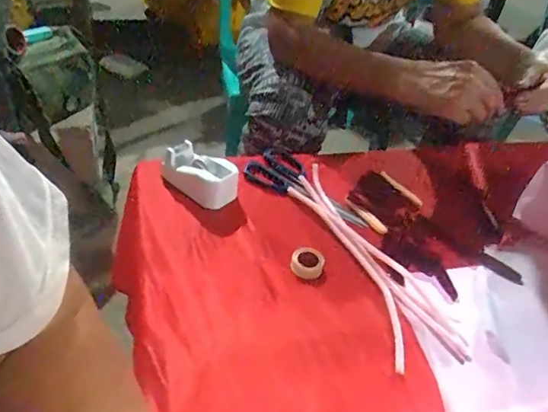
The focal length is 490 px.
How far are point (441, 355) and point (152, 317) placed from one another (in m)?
0.28

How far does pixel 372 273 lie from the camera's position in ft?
1.81

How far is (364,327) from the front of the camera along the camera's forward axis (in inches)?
19.73

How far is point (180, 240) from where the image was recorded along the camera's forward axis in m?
0.58

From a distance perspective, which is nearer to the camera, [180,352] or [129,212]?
[180,352]

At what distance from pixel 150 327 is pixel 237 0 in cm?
75.3

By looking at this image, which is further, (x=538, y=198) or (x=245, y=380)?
(x=538, y=198)

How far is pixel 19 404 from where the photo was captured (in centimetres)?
28.4

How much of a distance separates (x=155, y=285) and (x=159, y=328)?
0.177ft

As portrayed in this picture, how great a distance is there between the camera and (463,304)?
1.725 feet

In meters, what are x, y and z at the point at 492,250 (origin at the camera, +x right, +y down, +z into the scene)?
(0.260, 0.053, 0.582)

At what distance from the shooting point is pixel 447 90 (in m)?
0.63

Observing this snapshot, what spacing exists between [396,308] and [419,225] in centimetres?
12.8

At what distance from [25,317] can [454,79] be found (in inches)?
21.03

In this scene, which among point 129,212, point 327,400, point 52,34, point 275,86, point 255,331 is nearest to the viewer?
point 327,400

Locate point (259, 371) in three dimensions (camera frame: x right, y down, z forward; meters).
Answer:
(-0.014, 0.154, 0.465)

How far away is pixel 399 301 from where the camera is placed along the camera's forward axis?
523 millimetres

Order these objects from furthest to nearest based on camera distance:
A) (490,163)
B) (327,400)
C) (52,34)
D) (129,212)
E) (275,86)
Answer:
(52,34) → (490,163) → (275,86) → (129,212) → (327,400)

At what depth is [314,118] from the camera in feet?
2.40

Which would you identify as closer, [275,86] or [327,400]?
[327,400]

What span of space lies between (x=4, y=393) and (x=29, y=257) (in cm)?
8.4

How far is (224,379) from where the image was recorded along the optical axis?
0.46m

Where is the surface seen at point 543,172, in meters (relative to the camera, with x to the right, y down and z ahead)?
(0.329, -0.041, 0.595)
